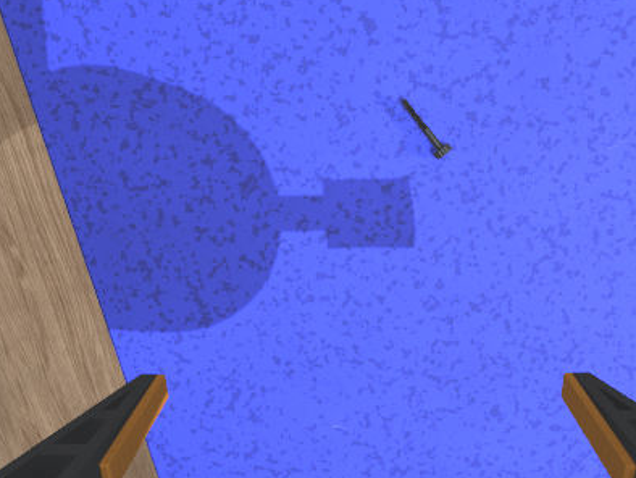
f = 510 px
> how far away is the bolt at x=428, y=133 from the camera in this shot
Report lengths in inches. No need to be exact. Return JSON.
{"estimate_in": 8}
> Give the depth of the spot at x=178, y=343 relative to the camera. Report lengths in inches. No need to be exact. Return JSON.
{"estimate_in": 9}
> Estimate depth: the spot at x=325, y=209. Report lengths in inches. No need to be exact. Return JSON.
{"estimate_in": 9}
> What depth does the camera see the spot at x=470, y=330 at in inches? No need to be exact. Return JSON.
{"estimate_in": 9}
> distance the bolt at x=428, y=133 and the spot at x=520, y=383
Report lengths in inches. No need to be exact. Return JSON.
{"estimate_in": 5}
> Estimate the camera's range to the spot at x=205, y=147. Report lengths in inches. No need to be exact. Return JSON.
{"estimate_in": 9}
